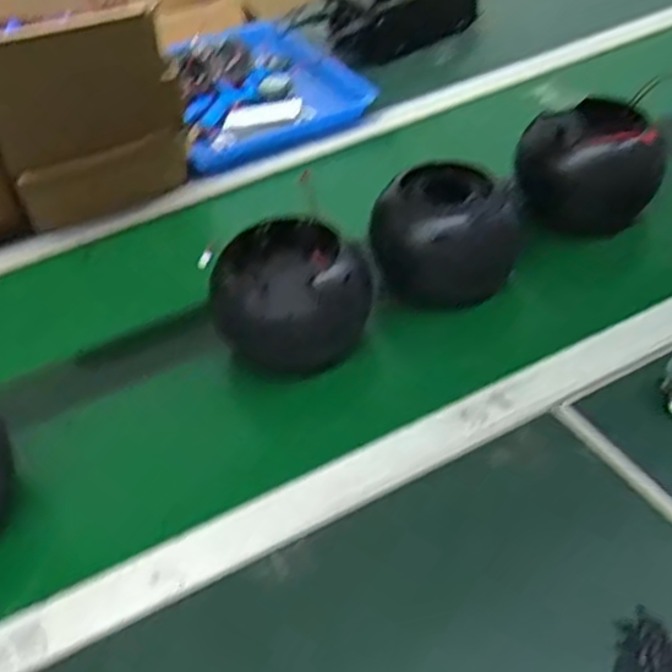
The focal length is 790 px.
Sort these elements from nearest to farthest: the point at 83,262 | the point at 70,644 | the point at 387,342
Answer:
the point at 70,644 < the point at 387,342 < the point at 83,262

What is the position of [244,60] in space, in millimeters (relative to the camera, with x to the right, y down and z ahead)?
(-124, -369, 1060)

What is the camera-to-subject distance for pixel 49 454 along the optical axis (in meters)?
0.634

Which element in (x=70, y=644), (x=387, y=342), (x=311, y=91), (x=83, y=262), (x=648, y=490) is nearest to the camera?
(x=70, y=644)

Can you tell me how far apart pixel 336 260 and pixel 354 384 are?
14.3 cm

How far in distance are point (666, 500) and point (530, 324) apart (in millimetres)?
273

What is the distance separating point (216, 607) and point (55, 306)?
17.74 inches

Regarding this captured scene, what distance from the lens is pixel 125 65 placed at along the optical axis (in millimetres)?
788

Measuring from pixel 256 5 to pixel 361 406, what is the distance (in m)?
1.666

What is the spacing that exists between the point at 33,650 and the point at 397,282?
0.404 m

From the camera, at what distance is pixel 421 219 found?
0.665 metres

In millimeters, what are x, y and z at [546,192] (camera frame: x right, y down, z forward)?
(189, -129, 722)

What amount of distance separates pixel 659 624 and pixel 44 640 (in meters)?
0.376

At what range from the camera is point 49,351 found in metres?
0.842

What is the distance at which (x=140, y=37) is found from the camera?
30.51 inches

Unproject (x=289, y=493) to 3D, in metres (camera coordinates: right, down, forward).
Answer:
(-0.033, 0.111, 0.550)

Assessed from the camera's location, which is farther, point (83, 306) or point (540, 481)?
point (83, 306)

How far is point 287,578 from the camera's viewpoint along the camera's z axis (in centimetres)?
51.8

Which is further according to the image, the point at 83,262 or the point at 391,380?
the point at 83,262

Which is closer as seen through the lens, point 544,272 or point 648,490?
point 648,490

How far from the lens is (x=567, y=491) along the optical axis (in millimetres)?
537

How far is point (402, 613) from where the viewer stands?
514 millimetres

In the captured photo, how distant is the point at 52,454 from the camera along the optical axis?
0.635 metres
